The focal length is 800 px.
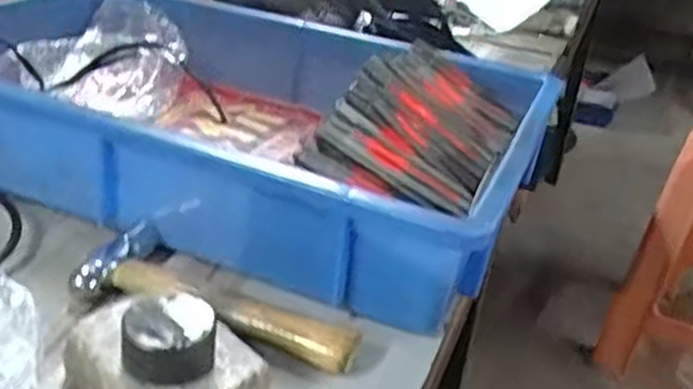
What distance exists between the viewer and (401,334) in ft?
1.397

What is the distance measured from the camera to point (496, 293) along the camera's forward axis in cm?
169.7

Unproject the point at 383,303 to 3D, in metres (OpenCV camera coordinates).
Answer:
(0.019, 0.057, 0.423)

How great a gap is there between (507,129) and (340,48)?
0.526ft

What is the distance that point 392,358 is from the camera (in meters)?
0.408

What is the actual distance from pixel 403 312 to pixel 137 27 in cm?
41.8

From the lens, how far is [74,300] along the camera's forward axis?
1.337 ft

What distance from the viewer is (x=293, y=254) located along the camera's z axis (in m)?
0.429

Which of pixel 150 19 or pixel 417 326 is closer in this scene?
pixel 417 326

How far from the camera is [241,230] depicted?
1.435 feet

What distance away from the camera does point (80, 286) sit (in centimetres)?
40.9

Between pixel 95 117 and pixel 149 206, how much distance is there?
0.059 m

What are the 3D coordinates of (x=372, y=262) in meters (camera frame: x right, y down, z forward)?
(0.013, 0.034, 0.405)

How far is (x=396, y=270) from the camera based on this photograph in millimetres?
404

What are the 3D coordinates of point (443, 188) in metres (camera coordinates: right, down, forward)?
(0.058, -0.003, 0.478)

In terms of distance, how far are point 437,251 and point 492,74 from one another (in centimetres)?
28.7

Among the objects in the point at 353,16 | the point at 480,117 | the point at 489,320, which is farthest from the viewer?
the point at 489,320

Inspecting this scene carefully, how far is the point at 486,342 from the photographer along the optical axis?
1.505 meters

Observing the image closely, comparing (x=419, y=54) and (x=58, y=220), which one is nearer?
(x=58, y=220)

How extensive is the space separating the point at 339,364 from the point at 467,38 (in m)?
0.693

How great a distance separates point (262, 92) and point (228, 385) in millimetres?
406

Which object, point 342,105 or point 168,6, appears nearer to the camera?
point 342,105

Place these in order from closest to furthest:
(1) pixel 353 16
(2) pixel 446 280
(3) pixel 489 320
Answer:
(2) pixel 446 280 → (1) pixel 353 16 → (3) pixel 489 320
